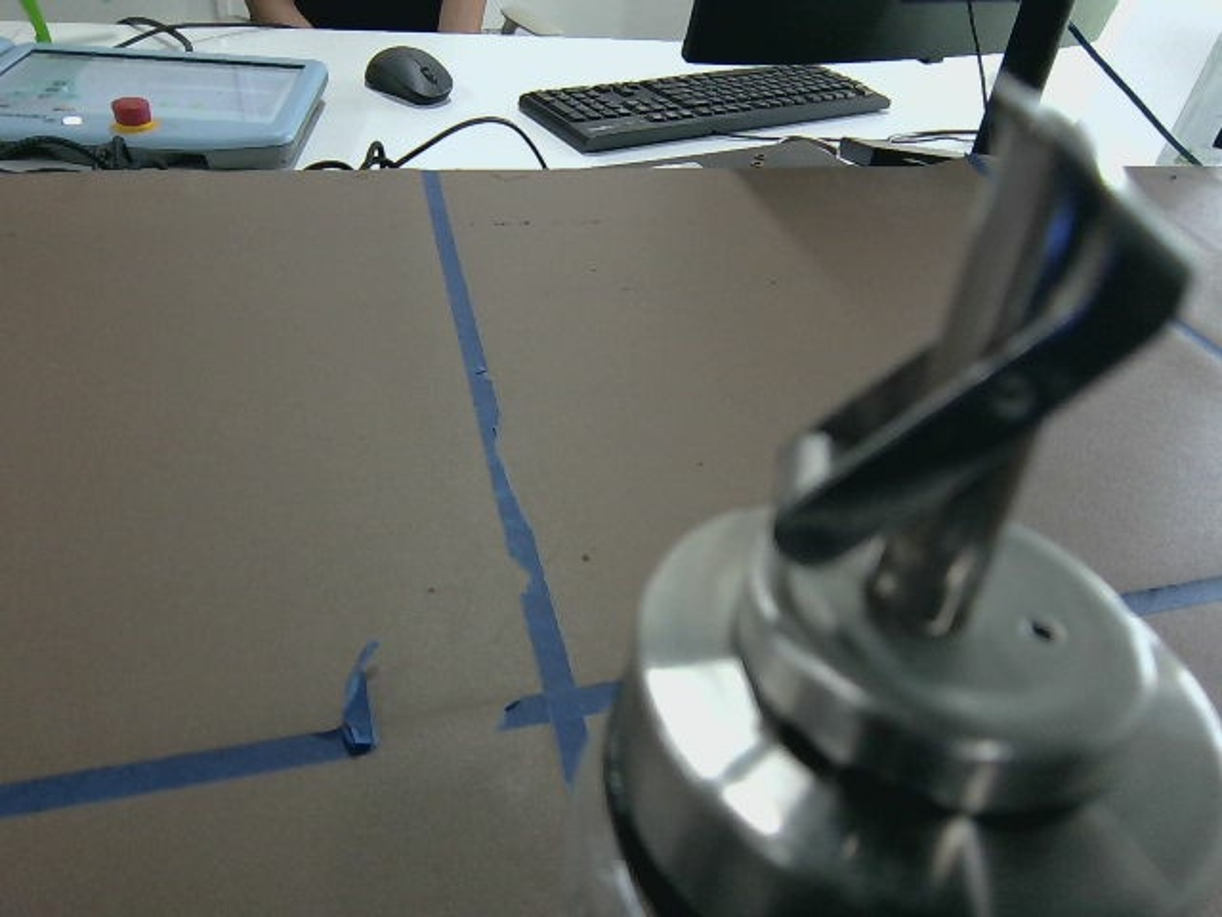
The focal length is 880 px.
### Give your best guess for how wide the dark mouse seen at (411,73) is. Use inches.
3.7 inches

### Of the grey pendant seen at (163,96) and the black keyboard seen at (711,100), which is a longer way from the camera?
The black keyboard

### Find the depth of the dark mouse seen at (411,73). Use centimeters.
94.5 centimeters

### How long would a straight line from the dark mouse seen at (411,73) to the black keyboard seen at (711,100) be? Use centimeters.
32.8 centimeters

